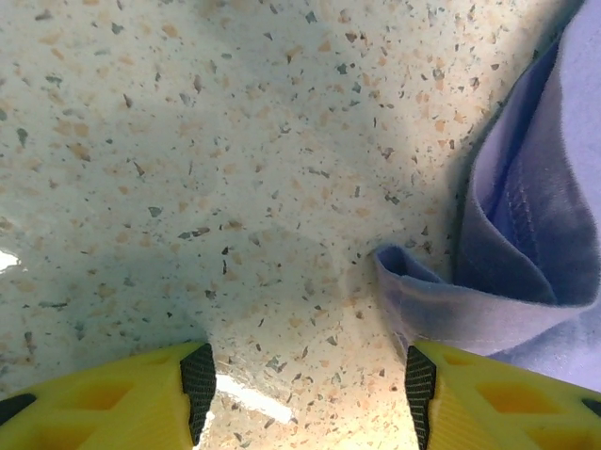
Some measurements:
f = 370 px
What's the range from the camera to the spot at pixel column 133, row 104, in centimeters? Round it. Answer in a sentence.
In this image, the depth of the spot at pixel column 133, row 104 is roughly 8 cm.
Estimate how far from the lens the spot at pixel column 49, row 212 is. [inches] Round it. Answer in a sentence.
Seen from the camera, the spot at pixel column 49, row 212 lies at a depth of 3 in.
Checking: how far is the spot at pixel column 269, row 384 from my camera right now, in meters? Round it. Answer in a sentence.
The camera is separated from the spot at pixel column 269, row 384 by 0.10 m.
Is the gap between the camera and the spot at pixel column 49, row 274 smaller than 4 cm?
No
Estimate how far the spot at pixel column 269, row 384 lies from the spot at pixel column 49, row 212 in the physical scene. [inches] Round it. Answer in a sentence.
The spot at pixel column 49, row 212 and the spot at pixel column 269, row 384 are 3 in apart.
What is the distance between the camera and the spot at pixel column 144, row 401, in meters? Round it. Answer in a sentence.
The distance between the lens and the spot at pixel column 144, row 401 is 0.06 m.
